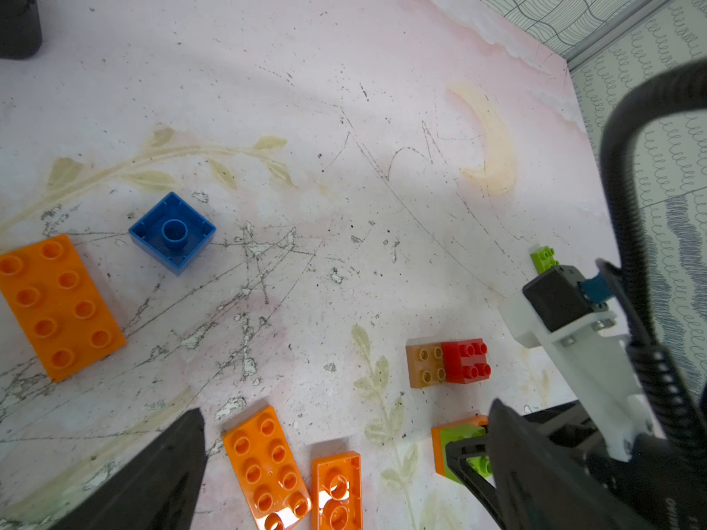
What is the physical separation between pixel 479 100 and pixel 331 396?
40.6 centimetres

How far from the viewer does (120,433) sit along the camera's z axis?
0.508 ft

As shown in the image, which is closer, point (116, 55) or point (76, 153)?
point (76, 153)

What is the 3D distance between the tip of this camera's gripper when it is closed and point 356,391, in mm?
136

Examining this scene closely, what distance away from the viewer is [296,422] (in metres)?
0.200

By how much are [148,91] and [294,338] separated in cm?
18.8

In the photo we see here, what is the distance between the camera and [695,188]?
0.515 m

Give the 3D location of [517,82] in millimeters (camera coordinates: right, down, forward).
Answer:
(266, -277, 481)

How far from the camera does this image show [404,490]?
0.228 m

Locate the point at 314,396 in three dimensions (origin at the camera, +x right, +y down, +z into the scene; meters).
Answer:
(-0.028, 0.086, 0.210)

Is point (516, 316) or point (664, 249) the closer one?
point (516, 316)

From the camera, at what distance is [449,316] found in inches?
11.45

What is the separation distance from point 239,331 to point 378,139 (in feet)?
0.701

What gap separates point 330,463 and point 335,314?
92mm

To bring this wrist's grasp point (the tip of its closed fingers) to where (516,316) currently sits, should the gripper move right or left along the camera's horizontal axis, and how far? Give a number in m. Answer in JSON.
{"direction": "right", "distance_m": 0.104}

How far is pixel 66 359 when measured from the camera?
0.142 m

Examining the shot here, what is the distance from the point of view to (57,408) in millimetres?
145

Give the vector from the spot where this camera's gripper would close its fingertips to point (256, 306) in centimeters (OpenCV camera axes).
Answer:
(-6.5, -2.2, 10.7)

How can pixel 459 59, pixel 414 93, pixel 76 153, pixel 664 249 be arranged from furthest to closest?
1. pixel 664 249
2. pixel 459 59
3. pixel 414 93
4. pixel 76 153

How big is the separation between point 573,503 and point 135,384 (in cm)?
19.3

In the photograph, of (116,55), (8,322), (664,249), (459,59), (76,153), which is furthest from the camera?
(664,249)

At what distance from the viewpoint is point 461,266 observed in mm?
316

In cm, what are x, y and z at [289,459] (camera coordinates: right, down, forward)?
(-4.0, 11.1, 18.4)

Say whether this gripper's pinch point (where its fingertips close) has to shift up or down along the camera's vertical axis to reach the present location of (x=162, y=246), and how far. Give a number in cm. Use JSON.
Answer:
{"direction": "up", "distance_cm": 5.8}

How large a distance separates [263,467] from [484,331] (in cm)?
23.6

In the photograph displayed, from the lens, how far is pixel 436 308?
0.935ft

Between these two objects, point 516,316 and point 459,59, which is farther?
point 459,59
